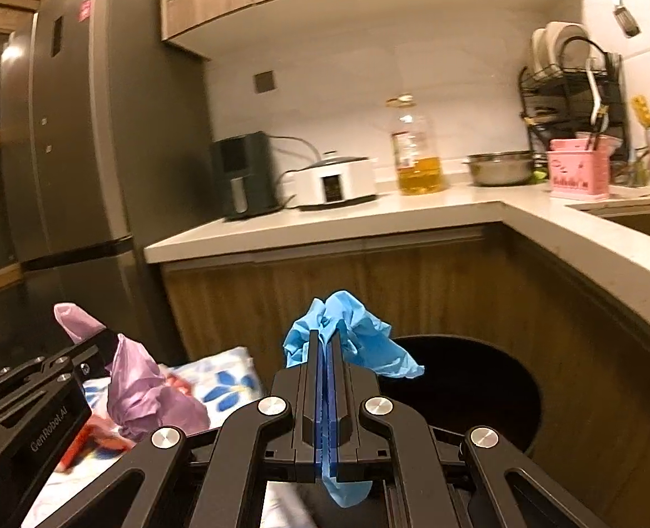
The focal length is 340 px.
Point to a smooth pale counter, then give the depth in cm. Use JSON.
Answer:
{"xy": [327, 231], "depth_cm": 79.9}

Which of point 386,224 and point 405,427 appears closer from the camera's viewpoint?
point 405,427

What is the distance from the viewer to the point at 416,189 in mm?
1060

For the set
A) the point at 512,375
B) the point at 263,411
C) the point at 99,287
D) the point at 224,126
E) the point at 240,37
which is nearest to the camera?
the point at 263,411

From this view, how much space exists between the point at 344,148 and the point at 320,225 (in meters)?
0.598

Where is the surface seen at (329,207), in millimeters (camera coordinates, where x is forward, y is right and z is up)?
(1033, 14, 173)

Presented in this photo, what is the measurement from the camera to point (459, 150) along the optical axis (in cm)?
118.8

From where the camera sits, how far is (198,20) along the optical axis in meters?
0.886

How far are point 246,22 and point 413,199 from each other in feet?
2.851

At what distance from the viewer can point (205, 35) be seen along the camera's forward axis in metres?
0.995

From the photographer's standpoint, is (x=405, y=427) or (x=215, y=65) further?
(x=215, y=65)

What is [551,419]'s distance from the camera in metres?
0.468

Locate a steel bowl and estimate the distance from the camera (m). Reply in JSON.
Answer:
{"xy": [500, 170], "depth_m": 0.965}

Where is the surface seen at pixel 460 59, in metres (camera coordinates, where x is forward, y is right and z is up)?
(1.081, 0.536, 0.805)

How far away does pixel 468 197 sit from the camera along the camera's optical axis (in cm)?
81.0

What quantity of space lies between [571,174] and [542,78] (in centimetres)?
54.6

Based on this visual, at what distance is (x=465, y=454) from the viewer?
65mm

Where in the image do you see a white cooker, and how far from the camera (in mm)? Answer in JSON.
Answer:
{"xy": [336, 184], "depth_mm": 1002}

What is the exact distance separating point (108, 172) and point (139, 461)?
0.954 meters

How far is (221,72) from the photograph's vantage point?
1269mm

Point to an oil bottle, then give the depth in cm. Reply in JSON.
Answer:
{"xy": [416, 148], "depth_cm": 102.2}
